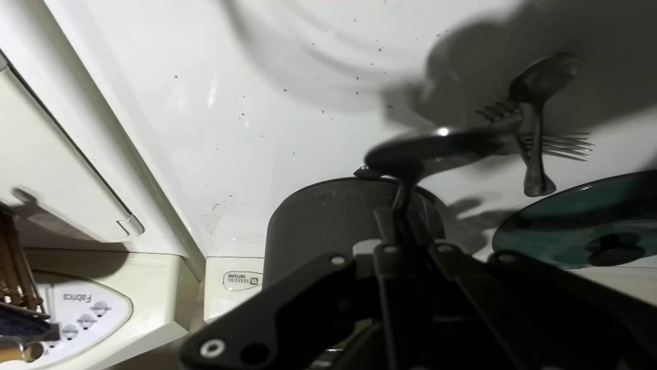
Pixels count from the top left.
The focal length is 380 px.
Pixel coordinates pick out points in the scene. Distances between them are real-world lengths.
The spot at (56, 114) is how far from the spot at (154, 21)? Round it. Tell me briefly. ~0.13 m
The spot at (152, 288) is how far from the spot at (234, 88)? Round it. Tell me briefly. ~0.36 m
The spot at (88, 265) is how far from the spot at (283, 189)? Round it. Tell me briefly. ~0.32 m
How far away from the viewer does the spot at (152, 288) sit? Round it. Tell me briefly. It's 0.49 m away.
Tell me how far into the scene the spot at (399, 227) sits, measured from the camera. Round it. Tell me briefly. About 0.15 m.
